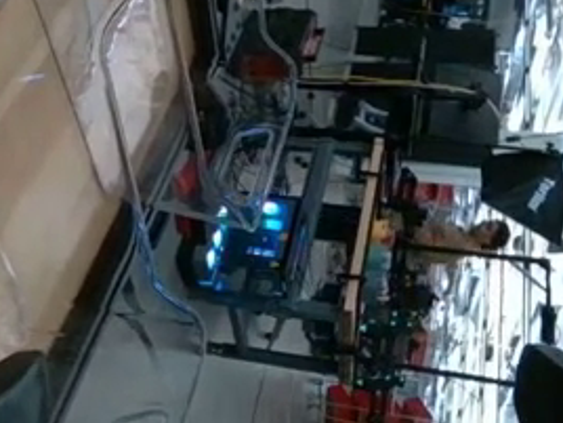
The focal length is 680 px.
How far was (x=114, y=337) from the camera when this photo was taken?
0.46m

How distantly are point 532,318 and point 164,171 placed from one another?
12.211ft

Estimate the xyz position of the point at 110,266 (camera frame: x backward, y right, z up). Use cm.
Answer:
(-47.8, -12.2, -3.9)

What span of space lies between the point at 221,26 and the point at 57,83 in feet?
0.87

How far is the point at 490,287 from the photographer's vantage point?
12.985ft

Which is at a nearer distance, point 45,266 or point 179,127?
point 45,266

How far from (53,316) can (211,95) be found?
0.927 feet

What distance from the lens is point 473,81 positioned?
3.93 metres

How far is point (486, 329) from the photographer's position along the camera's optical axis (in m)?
3.91

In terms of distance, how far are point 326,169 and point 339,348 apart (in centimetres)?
87.4

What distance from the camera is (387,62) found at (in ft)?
13.55

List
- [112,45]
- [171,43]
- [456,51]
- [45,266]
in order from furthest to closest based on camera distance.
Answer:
[456,51] > [171,43] > [112,45] > [45,266]

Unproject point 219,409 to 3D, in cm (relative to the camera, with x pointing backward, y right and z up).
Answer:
(-339.1, -31.6, -99.5)

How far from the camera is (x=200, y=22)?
0.62 meters

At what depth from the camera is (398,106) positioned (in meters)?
3.86

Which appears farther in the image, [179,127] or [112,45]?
[179,127]

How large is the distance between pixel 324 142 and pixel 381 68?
0.82 meters

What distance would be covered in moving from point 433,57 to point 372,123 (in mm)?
603

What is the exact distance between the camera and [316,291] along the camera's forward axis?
11.438 feet

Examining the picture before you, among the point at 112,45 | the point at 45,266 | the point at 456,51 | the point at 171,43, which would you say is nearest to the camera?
the point at 45,266

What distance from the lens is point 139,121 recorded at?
1.739 ft

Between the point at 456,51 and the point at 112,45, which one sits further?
the point at 456,51

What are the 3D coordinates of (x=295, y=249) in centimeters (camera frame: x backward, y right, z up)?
(-326.1, 5.4, -18.1)
